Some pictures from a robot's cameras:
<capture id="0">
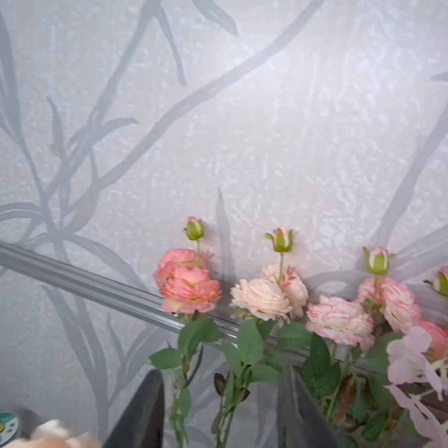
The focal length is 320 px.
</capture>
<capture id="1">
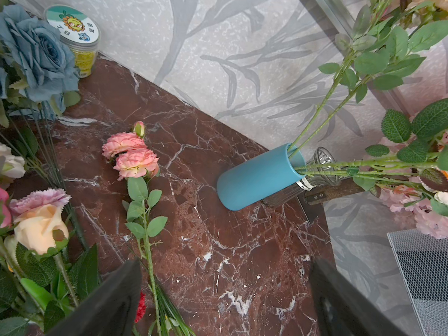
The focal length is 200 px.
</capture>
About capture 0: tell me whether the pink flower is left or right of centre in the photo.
Right
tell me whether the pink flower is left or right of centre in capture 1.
Left
